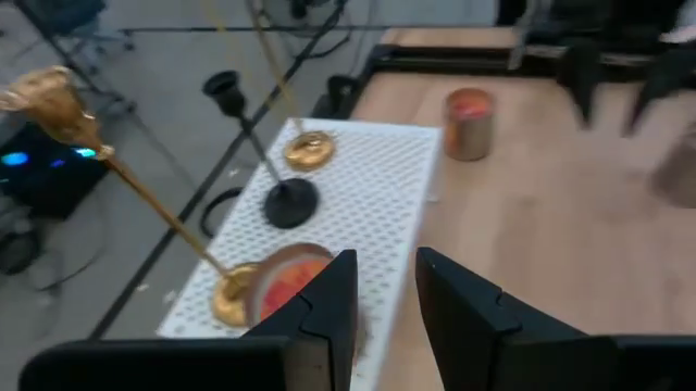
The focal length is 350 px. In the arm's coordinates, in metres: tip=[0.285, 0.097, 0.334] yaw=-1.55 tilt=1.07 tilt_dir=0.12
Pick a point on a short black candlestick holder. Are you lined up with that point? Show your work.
Short black candlestick holder: at (290, 202)
Where the gripper would land if lowered vertically: below the picture
Offset right in the picture ≈ -0.112 m
Offset up in the picture ≈ 0.195 m
Picture right, in the arm's axes = (cos(yaw), sin(yaw)) = (cos(-1.55), sin(-1.55)) = (0.021, -1.000)
Picture up, in the arm's axes = (-sin(yaw), cos(yaw)) = (1.000, 0.021)
Move = offset right × picture right + offset up × picture up = -0.112 × (0.021, -1.000) + 0.195 × (1.000, 0.021) = (0.193, 0.116) m
Target = tip + move = (0.285, 0.097) + (0.193, 0.116) = (0.478, 0.213) m
Distance to move = √(0.193² + 0.116²) = 0.225 m
Lined up (within 0.02 m)? 0.225 ≥ 0.02, so no
